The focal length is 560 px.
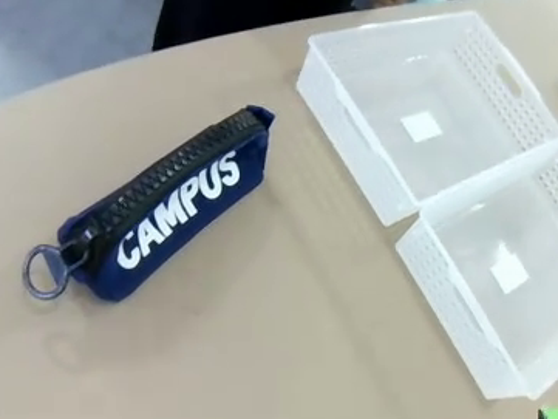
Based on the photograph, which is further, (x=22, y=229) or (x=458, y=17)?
(x=458, y=17)

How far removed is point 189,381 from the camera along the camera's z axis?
17.78 inches

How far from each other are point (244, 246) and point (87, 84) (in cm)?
23.6

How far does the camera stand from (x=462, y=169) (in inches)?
25.98

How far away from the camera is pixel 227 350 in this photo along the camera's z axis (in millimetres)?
474

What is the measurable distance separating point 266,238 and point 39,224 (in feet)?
0.698

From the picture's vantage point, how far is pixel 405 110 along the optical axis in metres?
0.670

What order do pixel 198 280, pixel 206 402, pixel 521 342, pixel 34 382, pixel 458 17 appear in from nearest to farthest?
pixel 34 382 < pixel 206 402 < pixel 198 280 < pixel 521 342 < pixel 458 17

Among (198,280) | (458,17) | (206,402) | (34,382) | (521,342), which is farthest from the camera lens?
(458,17)

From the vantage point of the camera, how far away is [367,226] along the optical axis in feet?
1.896

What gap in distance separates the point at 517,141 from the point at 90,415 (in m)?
0.611

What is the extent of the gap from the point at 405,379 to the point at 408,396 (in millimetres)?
17

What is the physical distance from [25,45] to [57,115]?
131.7 cm

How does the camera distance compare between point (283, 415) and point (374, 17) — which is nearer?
point (283, 415)

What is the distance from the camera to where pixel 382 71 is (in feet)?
2.260

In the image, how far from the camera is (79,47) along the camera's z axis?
1677 millimetres

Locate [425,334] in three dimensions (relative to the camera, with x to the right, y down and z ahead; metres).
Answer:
(0.148, 0.125, 0.542)

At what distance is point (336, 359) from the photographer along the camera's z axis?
1.643ft

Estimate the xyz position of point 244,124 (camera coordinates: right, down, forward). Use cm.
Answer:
(-2.9, -7.3, 47.6)

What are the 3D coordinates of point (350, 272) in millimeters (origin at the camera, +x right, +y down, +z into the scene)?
(70, 62, 547)

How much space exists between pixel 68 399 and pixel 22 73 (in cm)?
143.3

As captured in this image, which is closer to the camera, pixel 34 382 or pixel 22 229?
pixel 34 382

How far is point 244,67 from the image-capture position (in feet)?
2.044
